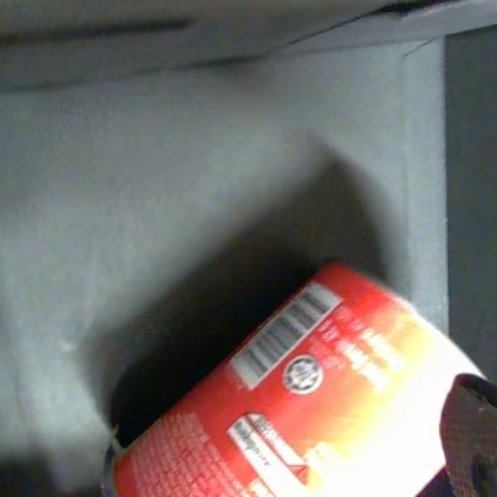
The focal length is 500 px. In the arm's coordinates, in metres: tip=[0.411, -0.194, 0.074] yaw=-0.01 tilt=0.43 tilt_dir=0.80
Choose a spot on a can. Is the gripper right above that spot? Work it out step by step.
Can: at (308, 420)
Where the gripper would land: (137, 286)
Offset right in the image ≈ 0.034 m
Offset up in the image ≈ -0.022 m
Image right, in the arm's axes = (cos(yaw), sin(yaw)) = (cos(-0.01), sin(-0.01)) = (1.000, -0.010)
Image up, in the arm's axes = (-sin(yaw), cos(yaw)) = (0.010, 1.000)
Move = offset right × image right + offset up × image up = 0.034 × (1.000, -0.010) + (-0.022) × (0.010, 1.000) = (0.034, -0.022) m
Goal = tip + move = (0.411, -0.194) + (0.034, -0.022) = (0.445, -0.216) m
Distance to move = √(0.034² + (-0.022)²) = 0.040 m
Lined up (within 0.02 m)? 0.040 ≥ 0.02, so no
